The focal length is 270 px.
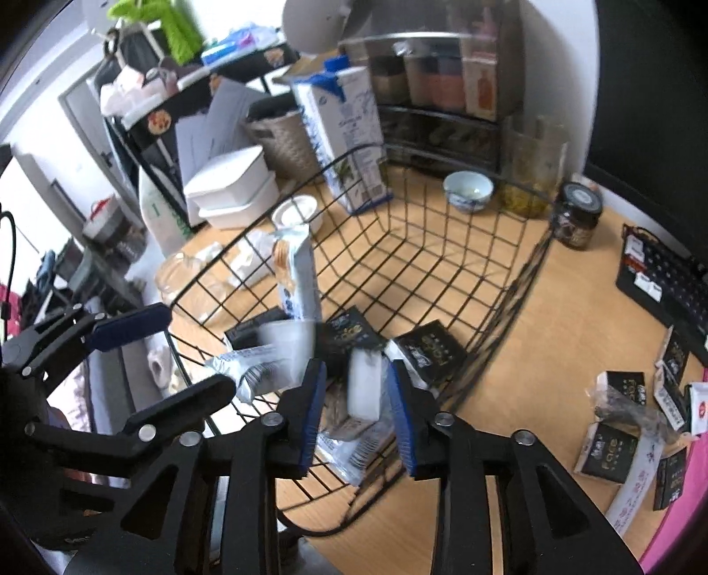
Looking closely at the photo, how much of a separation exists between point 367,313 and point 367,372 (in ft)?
0.447

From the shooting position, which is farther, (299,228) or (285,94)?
(285,94)

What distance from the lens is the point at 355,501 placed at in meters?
0.194

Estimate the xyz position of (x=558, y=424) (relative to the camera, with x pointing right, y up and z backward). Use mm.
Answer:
(187, -115, -177)

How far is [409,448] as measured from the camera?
69 mm

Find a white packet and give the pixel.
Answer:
[364,385]

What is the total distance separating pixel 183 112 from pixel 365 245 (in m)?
0.409

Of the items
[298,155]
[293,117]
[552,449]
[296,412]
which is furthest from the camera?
[298,155]

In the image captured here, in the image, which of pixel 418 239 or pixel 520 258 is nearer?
pixel 520 258

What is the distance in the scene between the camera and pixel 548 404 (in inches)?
7.51

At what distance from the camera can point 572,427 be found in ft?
0.557

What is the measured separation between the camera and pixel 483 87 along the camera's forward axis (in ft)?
0.726

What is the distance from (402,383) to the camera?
9.9 cm

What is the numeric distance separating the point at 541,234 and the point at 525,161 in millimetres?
100

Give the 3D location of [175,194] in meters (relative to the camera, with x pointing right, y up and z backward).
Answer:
(-0.350, 0.203, -0.421)

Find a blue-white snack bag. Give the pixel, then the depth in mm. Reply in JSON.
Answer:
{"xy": [297, 279], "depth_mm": 225}

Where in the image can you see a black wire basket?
[443, 217]

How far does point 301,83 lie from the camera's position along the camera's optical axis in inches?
9.18

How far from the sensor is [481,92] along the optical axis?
0.750 feet

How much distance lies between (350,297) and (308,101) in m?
0.236
